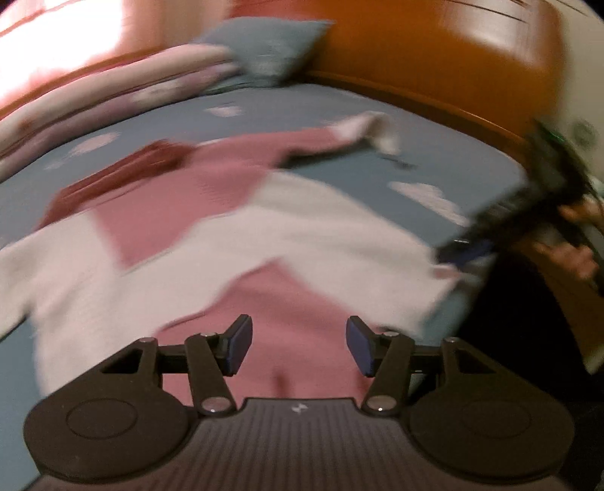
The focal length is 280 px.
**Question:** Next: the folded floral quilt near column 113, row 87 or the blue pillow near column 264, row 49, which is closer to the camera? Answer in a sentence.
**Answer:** Of the folded floral quilt near column 113, row 87 and the blue pillow near column 264, row 49, the one in front from the camera's view is the folded floral quilt.

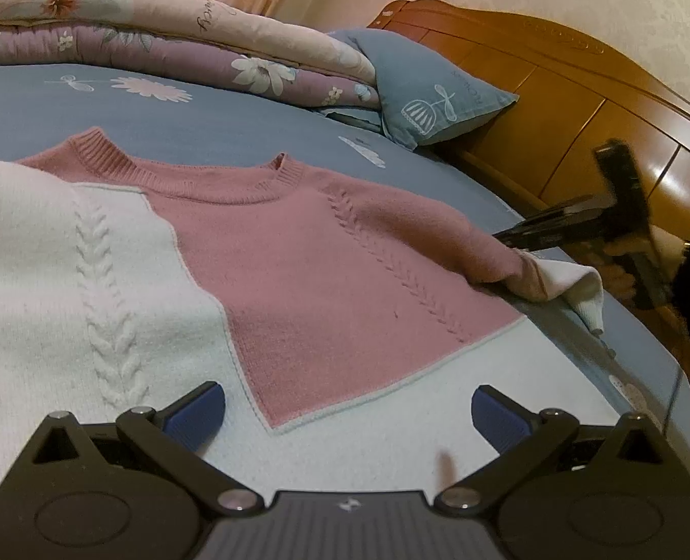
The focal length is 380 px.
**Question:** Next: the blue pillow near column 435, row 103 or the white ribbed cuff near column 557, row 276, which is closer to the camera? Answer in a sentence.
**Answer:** Of the blue pillow near column 435, row 103 and the white ribbed cuff near column 557, row 276, the one in front from the camera's view is the white ribbed cuff.

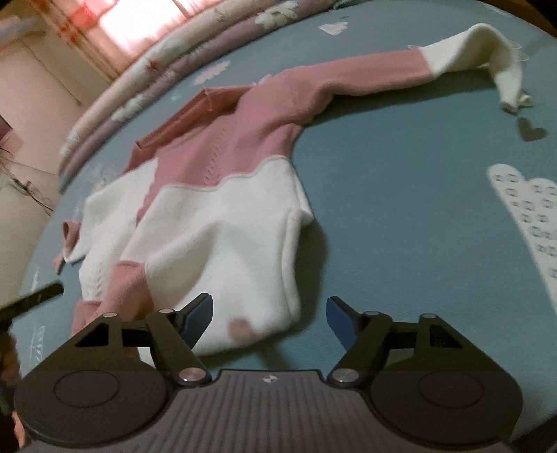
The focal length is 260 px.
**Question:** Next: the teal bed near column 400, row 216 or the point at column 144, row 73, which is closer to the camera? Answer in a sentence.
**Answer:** Of the teal bed near column 400, row 216 and the point at column 144, row 73, the one in front from the camera's view is the teal bed near column 400, row 216.

